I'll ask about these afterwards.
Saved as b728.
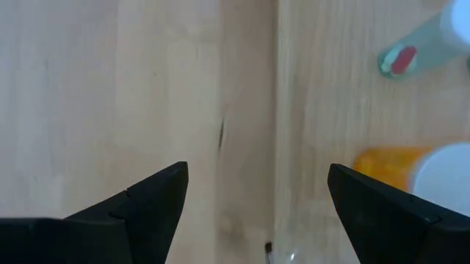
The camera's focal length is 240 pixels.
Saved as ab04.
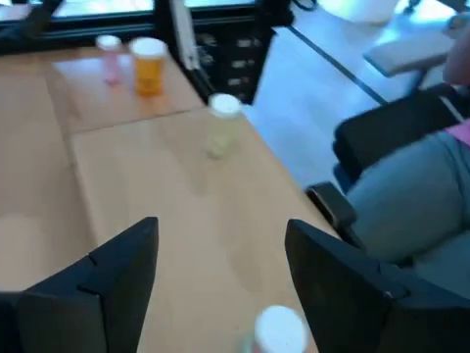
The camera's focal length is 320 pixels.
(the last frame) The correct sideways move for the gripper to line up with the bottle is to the left.
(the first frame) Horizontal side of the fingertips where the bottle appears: right
